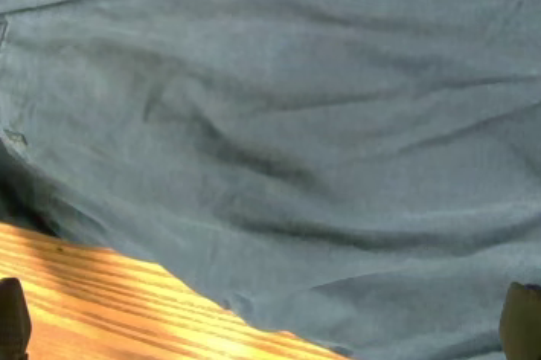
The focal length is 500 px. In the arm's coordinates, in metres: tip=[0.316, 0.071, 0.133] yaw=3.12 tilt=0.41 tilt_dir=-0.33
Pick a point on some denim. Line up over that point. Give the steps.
Denim: pixel (369, 81)
Spot straight below the gripper: (399, 117)
Gap right in the image ~ -0.013 m
Gap up in the image ~ 0.015 m
Image right, in the arm's axes = (cos(yaw), sin(yaw)) = (cos(3.12), sin(3.12)) = (-1.000, 0.022)
Image up, in the arm's axes = (-sin(yaw), cos(yaw)) = (-0.022, -1.000)
Move = gap right * image right + gap up * image up = -0.013 * (-1.000, 0.022) + 0.015 * (-0.022, -1.000) = (0.013, -0.015) m
Target = tip + move = (0.316, 0.071) + (0.013, -0.015) = (0.329, 0.056) m
Distance to move = sqrt(0.013**2 + (-0.015)**2) = 0.01985 m
Lined up already (within 0.02 m)? 0.01985 < 0.02, so yes
